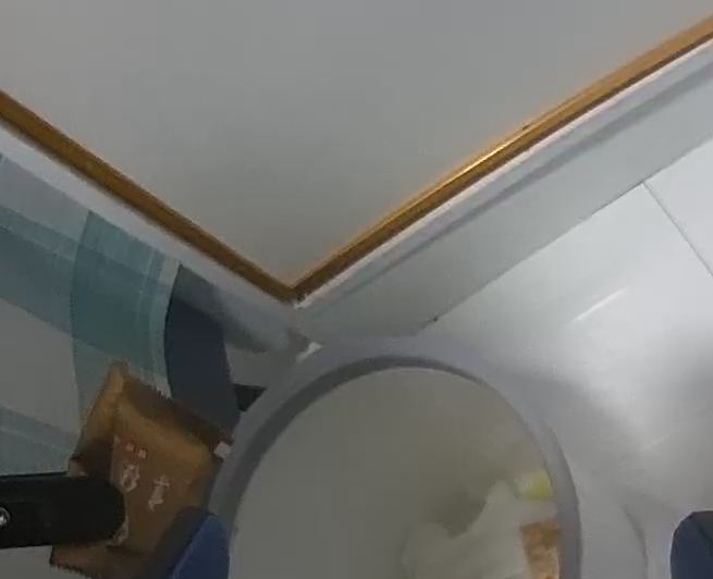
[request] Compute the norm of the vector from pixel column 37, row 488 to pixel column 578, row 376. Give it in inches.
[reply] 16.7 in
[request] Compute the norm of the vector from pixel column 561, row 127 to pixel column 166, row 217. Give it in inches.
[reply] 10.8 in
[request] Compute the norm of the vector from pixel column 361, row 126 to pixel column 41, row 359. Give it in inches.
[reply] 9.4 in
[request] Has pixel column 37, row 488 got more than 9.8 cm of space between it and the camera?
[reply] Yes
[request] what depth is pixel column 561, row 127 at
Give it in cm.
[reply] 44.8 cm
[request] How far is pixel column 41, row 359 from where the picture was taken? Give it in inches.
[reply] 14.3 in
